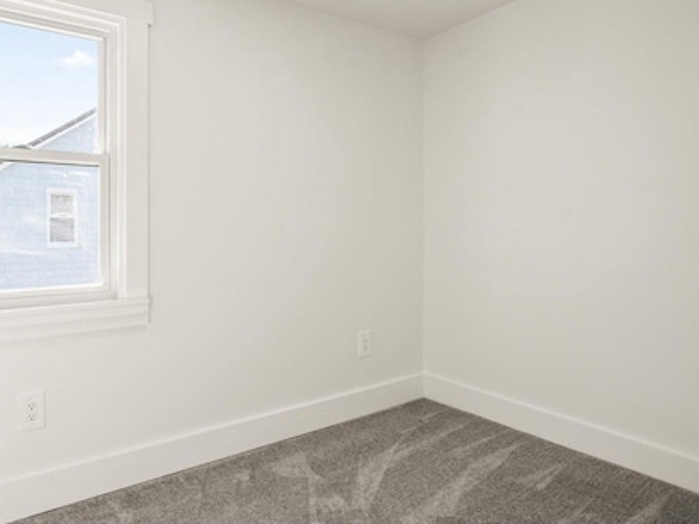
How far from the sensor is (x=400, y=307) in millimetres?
3400

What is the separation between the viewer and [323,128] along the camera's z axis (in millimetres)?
2947

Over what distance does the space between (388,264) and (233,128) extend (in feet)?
4.20

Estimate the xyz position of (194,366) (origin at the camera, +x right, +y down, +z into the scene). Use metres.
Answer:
(-0.74, 0.49, 2.53)

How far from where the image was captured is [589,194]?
267cm

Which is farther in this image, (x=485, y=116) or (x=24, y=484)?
(x=485, y=116)

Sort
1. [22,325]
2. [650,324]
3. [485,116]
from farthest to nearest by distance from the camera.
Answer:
[485,116] > [650,324] > [22,325]

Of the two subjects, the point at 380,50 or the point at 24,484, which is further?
the point at 380,50

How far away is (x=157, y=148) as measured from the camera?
2.33 m

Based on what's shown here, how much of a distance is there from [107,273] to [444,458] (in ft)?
5.84

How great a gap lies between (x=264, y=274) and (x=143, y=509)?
1.17 m

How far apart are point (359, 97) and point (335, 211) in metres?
0.69

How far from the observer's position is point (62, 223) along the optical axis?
2.16 metres

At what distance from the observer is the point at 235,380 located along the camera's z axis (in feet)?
8.77

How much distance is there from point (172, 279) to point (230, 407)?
71 cm

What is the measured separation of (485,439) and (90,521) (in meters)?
1.88

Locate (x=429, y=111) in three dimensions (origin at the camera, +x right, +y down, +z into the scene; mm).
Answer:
(498, -958, 3409)

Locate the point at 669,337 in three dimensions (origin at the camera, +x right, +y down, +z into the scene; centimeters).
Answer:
(136, 32, 245)

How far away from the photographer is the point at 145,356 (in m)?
2.36

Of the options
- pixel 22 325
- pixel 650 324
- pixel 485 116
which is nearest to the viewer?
pixel 22 325

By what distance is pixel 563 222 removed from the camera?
2.78 m

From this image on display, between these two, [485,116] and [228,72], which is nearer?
[228,72]

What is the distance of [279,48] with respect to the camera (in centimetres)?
273
